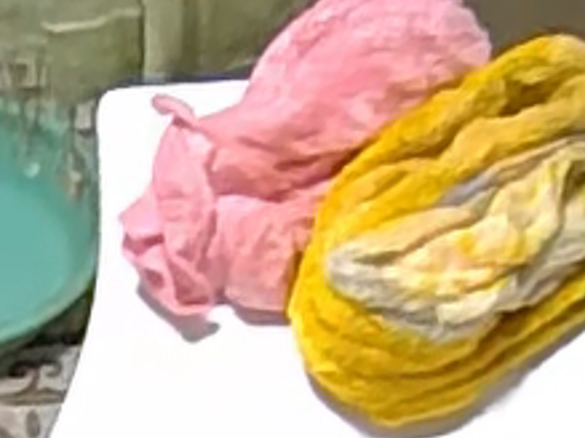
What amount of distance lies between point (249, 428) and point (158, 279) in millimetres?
69

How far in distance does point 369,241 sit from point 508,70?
131mm

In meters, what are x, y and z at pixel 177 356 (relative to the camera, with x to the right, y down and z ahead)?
(-0.046, 0.056, 0.636)

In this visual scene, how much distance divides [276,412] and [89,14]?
0.216 metres

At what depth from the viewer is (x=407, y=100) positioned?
0.672 m

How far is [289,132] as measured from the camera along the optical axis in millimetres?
647

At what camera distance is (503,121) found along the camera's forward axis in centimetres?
65.9

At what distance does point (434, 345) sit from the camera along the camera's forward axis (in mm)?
590

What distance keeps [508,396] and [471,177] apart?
9.3cm

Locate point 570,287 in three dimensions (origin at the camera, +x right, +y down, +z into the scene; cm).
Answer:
(10.9, 2.7, 64.1)

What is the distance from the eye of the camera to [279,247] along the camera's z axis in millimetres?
624

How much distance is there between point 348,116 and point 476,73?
2.36 inches

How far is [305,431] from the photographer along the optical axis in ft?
2.037

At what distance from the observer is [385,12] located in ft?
2.241

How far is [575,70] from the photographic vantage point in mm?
680

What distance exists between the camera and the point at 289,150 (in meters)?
0.650

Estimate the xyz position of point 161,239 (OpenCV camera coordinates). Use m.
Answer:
(-0.052, 0.008, 0.620)

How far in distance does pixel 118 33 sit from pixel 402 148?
0.159 meters
